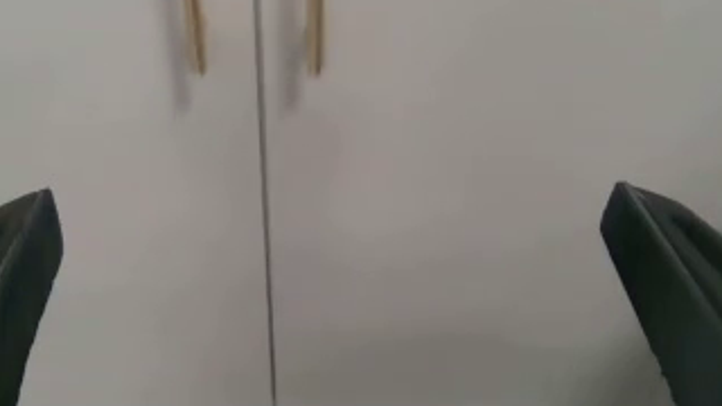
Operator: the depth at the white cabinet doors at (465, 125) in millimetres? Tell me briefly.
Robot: 576 millimeters or so.
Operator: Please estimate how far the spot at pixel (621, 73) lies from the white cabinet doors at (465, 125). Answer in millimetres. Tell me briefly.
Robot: Just about 114 millimeters.
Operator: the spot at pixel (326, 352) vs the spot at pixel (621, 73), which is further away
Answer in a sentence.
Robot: The spot at pixel (326, 352) sits farther back.
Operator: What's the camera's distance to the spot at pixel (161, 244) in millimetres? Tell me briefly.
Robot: About 633 millimeters from the camera.
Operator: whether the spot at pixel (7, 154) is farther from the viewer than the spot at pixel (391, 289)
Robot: no
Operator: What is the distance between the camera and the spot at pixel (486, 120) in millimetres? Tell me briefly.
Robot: Maybe 575 millimeters.
